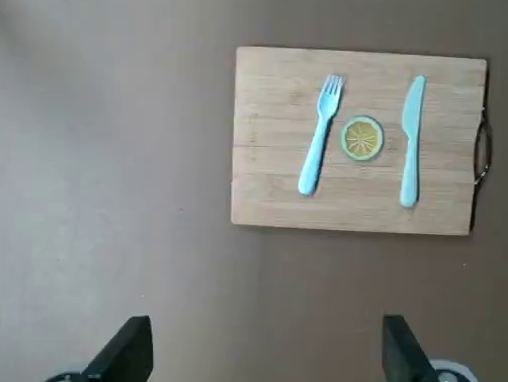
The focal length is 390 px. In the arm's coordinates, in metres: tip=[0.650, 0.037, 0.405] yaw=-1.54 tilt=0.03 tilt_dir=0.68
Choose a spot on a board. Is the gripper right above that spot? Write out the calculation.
Board: pixel (269, 181)
Where the gripper would land: (291, 194)
Gap right in the image ≈ -0.029 m
Gap up in the image ≈ 0.019 m
Image right, in the arm's axes = (cos(yaw), sin(yaw)) = (cos(-1.54), sin(-1.54)) = (0.031, -1.000)
Image up, in the arm's axes = (-sin(yaw), cos(yaw)) = (1.000, 0.031)
Move = gap right · image right + gap up · image up = -0.029 · (0.031, -1.000) + 0.019 · (1.000, 0.031) = (0.018, 0.030) m
New position = tip + move = (0.650, 0.037) + (0.018, 0.030) = (0.668, 0.067) m
Length of the move = √(0.018² + 0.030²) = 0.035 m
Lined up (within 0.02 m)? 0.035 ≥ 0.02, so no
